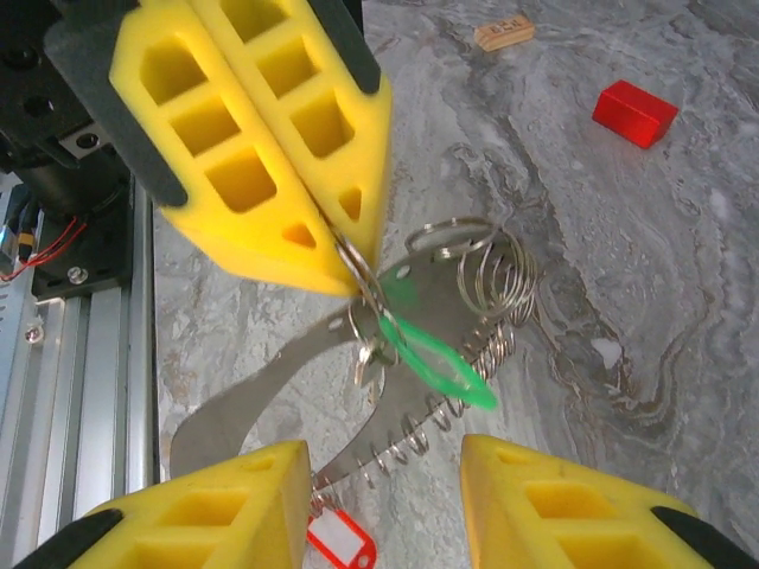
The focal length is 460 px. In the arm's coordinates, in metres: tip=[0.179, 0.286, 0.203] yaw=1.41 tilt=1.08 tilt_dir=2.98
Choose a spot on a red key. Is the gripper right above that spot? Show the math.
Red key: at (337, 543)
Going straight down, the gripper lands at: (392, 561)
Gap right in the picture ≈ -0.030 m
Gap up in the picture ≈ 0.009 m
Picture right, in the arm's axes = (cos(yaw), sin(yaw)) = (cos(1.41), sin(1.41)) = (0.160, 0.987)
Picture up, in the arm's axes = (-sin(yaw), cos(yaw)) = (-0.987, 0.160)
Move = gap right × picture right + gap up × picture up = -0.030 × (0.160, 0.987) + 0.009 × (-0.987, 0.160) = (-0.014, -0.028) m
Target = tip + move = (0.179, 0.286) + (-0.014, -0.028) = (0.165, 0.258) m
Length of the move = √((-0.014)² + (-0.028)²) = 0.031 m
Lined up (within 0.02 m)? 0.031 ≥ 0.02, so no
